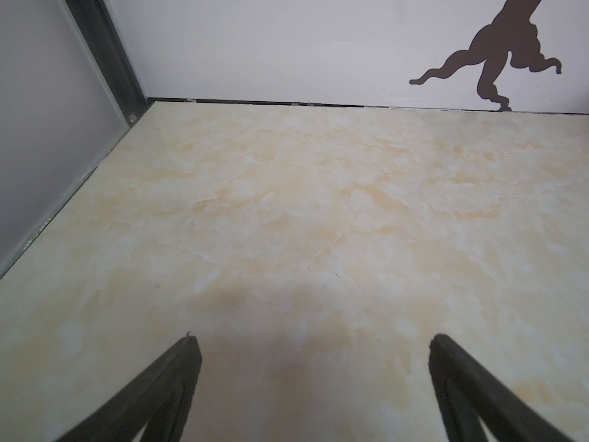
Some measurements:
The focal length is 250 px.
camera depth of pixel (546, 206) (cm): 25
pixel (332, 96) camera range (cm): 42
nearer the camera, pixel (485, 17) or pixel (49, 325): pixel (49, 325)
